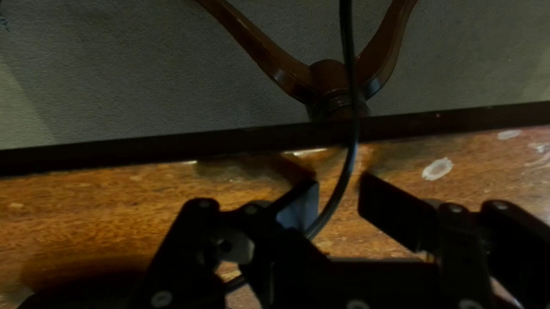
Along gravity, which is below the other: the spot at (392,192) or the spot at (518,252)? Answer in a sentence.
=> The one that's lower is the spot at (392,192).
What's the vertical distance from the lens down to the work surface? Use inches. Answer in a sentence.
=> The lens's height over the work surface is 4.1 inches.
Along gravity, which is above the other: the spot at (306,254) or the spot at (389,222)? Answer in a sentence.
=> The one that's higher is the spot at (306,254).
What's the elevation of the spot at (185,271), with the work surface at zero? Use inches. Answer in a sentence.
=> Measured up from the work surface, the spot at (185,271) is at 2.3 inches.
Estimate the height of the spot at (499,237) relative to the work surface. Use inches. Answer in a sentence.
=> Relative to the work surface, the height of the spot at (499,237) is 2.0 inches.
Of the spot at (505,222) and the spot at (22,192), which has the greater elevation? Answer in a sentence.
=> Of the spot at (505,222) and the spot at (22,192), the spot at (505,222) is higher.
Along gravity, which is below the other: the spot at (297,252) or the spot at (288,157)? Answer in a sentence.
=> Of the spot at (297,252) and the spot at (288,157), the spot at (288,157) is lower.
